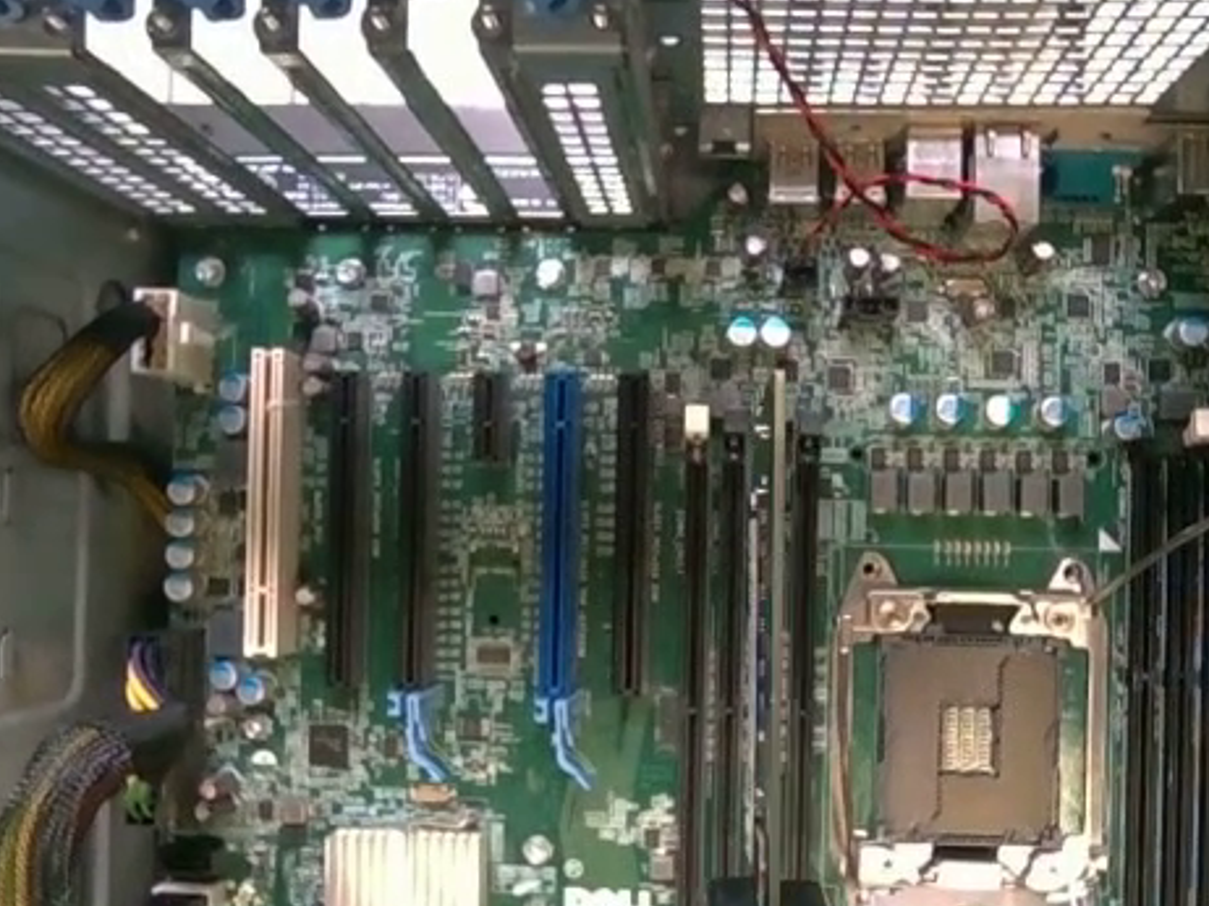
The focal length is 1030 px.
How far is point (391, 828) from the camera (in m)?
0.295
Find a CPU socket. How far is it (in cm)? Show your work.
Location: (966, 734)
Opposite edges: (834, 735), (1104, 742)
Apparent size = sqrt((1104 - 834)**2 + (742 - 735)**2) = 270 px
True size ~ 7.6 cm
Distance = focal length * true size / apparent size = 1030 * 7.6 / 270 = 29.0 cm
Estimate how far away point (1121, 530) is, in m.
0.291
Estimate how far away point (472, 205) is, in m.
0.282
